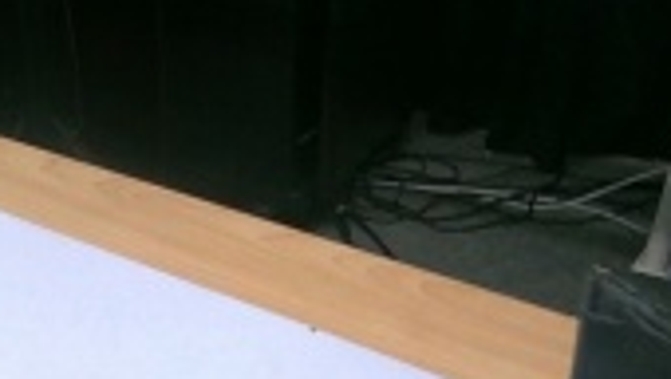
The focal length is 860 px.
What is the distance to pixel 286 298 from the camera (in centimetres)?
42.0

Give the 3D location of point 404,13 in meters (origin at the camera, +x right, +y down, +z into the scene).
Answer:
(0.127, -0.352, 1.833)

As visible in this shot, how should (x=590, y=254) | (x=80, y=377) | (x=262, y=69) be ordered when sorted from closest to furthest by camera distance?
(x=80, y=377) < (x=262, y=69) < (x=590, y=254)

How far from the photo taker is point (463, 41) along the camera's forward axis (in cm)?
205.6

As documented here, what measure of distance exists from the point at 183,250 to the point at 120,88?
3.960 ft

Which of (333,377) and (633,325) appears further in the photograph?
(333,377)

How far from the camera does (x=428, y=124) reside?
2175mm

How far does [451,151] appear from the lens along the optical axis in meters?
2.150

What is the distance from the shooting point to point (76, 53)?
151.4 cm

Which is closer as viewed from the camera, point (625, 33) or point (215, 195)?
point (215, 195)

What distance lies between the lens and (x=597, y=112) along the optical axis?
2016 millimetres

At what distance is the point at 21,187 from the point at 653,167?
176.8 cm

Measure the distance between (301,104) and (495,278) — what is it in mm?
487

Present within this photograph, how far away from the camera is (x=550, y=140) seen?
2.036 meters

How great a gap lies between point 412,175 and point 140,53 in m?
0.724

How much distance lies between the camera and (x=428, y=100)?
2137 mm

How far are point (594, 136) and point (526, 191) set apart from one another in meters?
0.198

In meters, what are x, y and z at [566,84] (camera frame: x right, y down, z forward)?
(0.471, -0.216, 1.975)

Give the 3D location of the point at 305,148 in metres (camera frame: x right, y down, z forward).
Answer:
(-0.062, -0.076, 1.631)

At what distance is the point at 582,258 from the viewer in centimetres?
177.0

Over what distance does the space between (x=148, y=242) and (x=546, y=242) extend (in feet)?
4.753

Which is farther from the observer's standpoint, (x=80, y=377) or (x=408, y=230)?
(x=408, y=230)

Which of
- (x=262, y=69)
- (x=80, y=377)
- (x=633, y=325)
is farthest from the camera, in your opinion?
(x=262, y=69)
